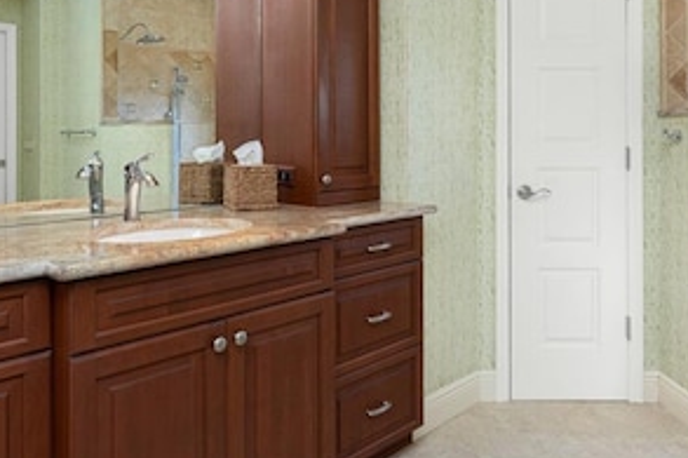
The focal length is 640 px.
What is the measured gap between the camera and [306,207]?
2490mm

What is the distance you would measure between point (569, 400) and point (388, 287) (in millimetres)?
1343

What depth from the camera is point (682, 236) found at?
2957 millimetres

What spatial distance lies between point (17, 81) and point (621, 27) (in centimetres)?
263

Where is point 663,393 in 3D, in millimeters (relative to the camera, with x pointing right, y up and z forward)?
(1504, -745, 3197)

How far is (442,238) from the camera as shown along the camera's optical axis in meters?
2.97

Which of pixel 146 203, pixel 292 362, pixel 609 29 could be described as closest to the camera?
pixel 292 362

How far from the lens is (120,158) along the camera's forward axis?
2.27m

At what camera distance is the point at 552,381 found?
3281 millimetres

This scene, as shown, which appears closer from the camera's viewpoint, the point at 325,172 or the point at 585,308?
the point at 325,172

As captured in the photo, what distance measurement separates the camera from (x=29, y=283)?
1419mm

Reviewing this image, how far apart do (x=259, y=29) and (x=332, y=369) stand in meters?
1.34

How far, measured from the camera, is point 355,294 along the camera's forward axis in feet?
7.76

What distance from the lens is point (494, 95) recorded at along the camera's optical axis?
10.1ft

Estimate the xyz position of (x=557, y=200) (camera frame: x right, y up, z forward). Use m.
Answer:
(1.04, 0.16, 3.16)

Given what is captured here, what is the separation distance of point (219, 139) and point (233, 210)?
0.35m

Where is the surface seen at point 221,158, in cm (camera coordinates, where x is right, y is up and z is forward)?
(-49, 30, 258)

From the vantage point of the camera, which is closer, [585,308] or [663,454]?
[663,454]

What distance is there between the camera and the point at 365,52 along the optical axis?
8.42 feet

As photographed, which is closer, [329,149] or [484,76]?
[329,149]

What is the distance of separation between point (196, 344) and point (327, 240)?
56 cm

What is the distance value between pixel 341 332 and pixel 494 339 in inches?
46.3

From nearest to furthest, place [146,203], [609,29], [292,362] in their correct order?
[292,362]
[146,203]
[609,29]
